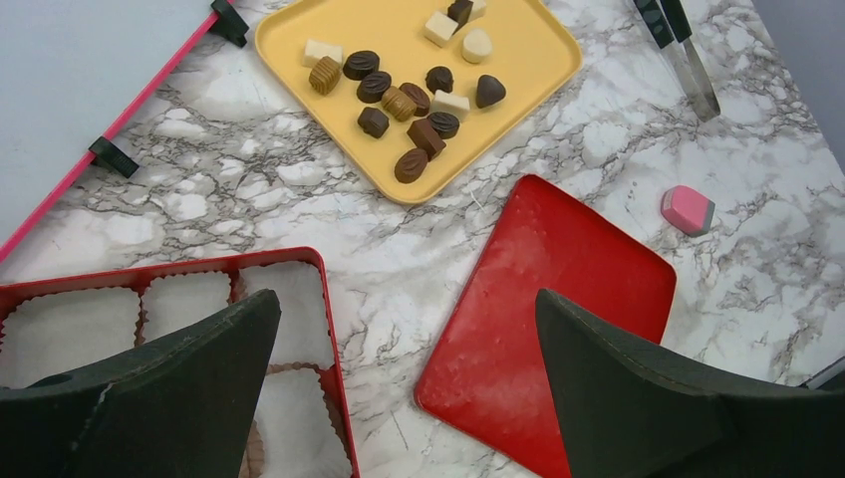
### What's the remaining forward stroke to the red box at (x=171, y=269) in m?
0.093 metres

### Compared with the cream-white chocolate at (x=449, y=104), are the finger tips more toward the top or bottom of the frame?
Bottom

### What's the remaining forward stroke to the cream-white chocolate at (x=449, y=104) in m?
0.284 metres

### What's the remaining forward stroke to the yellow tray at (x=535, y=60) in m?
0.385 metres

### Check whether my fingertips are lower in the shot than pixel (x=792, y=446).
No

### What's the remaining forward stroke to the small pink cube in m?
0.249 metres

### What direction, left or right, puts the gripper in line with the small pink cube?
Right

